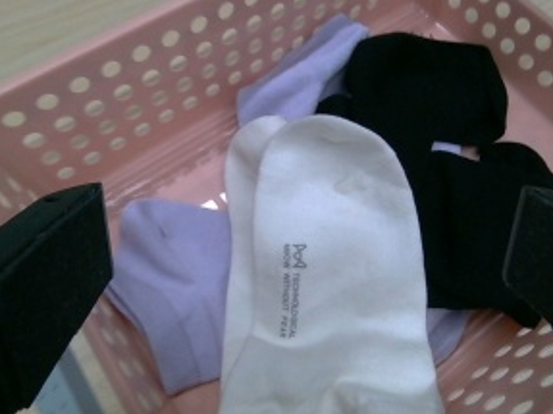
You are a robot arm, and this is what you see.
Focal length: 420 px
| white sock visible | Yes. |
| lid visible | No. |
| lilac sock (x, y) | [174, 278] |
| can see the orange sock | No. |
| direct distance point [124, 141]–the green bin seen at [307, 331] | Not in this picture. |
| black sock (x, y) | [467, 237] |
